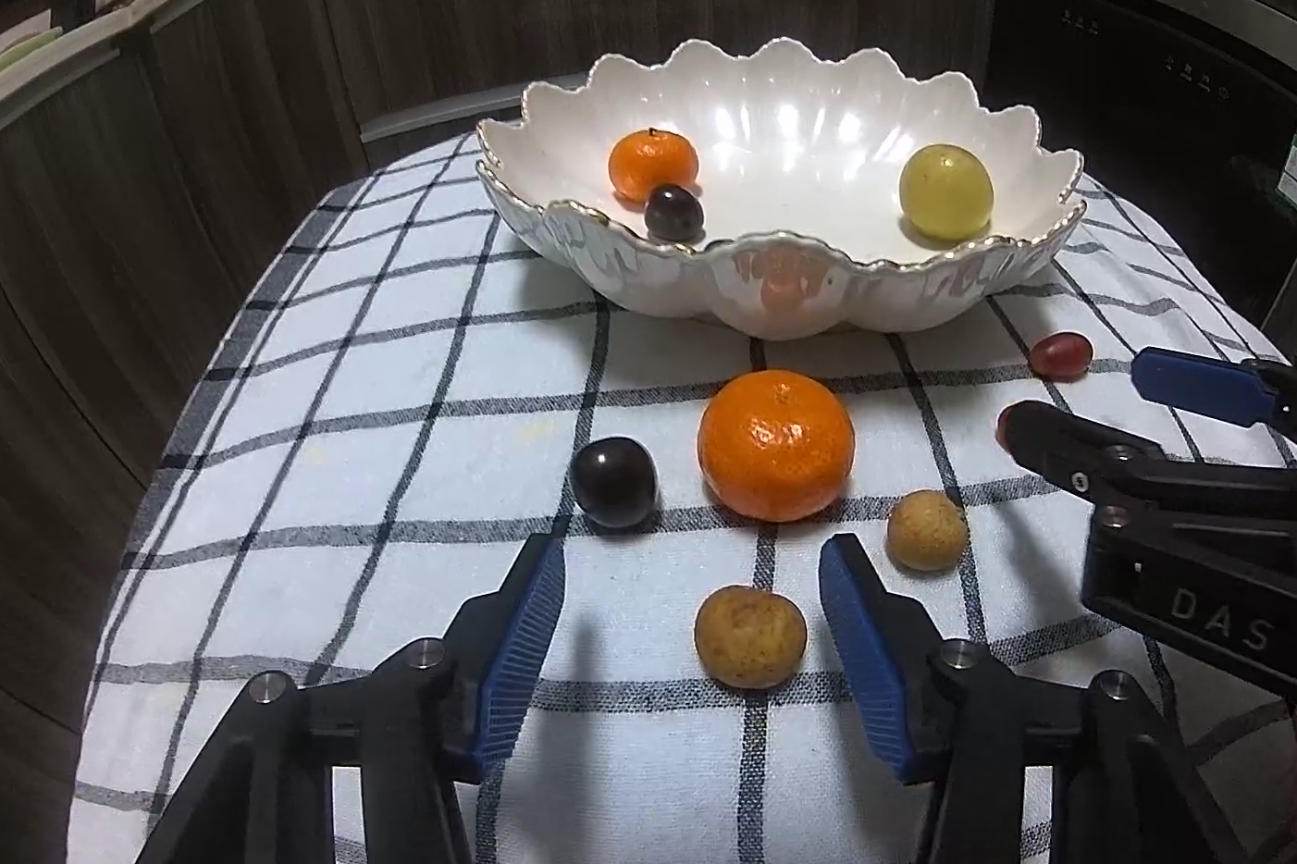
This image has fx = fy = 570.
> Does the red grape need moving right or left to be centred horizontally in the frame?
Left
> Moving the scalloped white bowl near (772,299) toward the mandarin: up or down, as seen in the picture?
Down
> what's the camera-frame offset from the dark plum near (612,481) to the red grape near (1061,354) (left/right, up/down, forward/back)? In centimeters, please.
16.9 centimetres to the right, then 4.0 centimetres up, then 4.2 centimetres forward
